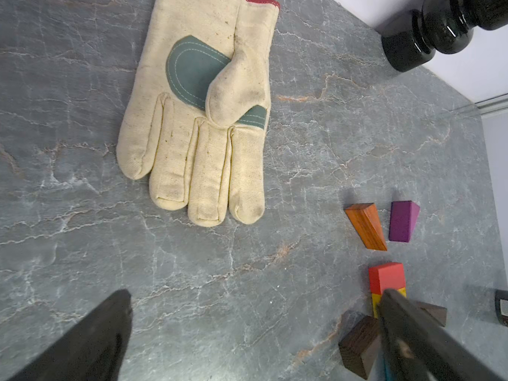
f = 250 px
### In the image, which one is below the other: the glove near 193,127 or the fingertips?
the fingertips

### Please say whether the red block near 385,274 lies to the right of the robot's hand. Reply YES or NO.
YES

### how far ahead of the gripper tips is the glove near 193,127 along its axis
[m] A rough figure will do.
approx. 0.16 meters

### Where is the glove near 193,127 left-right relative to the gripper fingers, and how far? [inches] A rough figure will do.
left: 2 inches

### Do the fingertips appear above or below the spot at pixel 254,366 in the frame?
above

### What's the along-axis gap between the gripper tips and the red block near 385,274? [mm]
approx. 173 millimeters

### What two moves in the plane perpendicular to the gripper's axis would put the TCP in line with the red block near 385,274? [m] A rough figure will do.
right: 0.18 meters, then down: 0.19 meters

